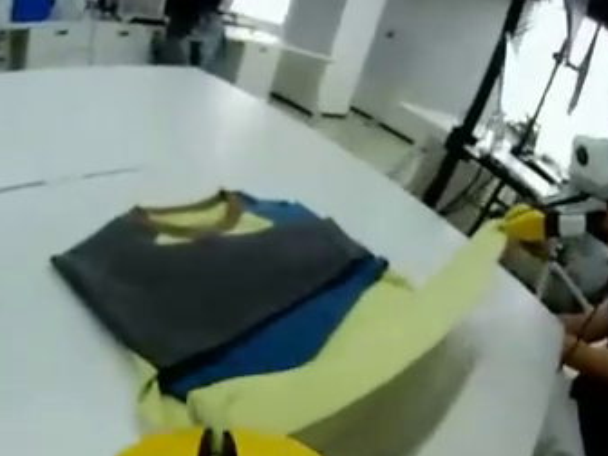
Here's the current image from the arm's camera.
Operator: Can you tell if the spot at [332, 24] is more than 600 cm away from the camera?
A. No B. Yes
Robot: A. No
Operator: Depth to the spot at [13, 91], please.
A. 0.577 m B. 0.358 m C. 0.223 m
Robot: A. 0.577 m
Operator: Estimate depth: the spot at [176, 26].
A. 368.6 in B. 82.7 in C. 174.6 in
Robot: B. 82.7 in
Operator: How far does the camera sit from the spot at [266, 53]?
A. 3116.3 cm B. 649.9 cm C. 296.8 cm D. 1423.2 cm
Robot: C. 296.8 cm
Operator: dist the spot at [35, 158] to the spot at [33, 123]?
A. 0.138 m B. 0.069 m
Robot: A. 0.138 m
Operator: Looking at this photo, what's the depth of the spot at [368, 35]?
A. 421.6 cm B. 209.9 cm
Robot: A. 421.6 cm
